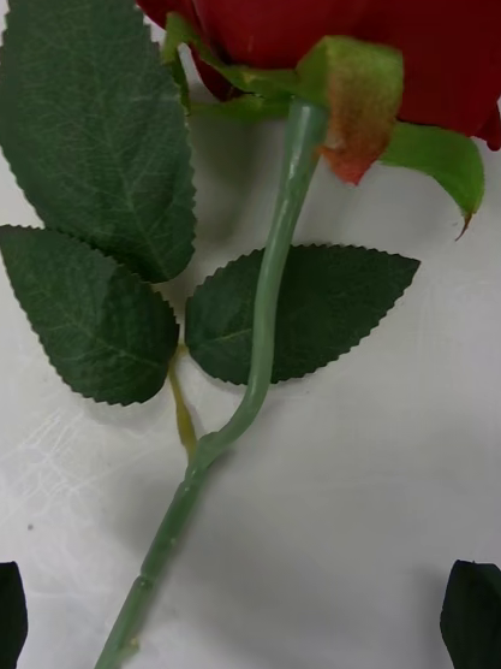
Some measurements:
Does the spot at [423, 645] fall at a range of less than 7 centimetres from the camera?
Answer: No
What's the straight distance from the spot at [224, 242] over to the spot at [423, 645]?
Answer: 11.6 centimetres
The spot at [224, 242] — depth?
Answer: 12.4 centimetres
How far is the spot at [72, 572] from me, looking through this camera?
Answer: 13.2 centimetres
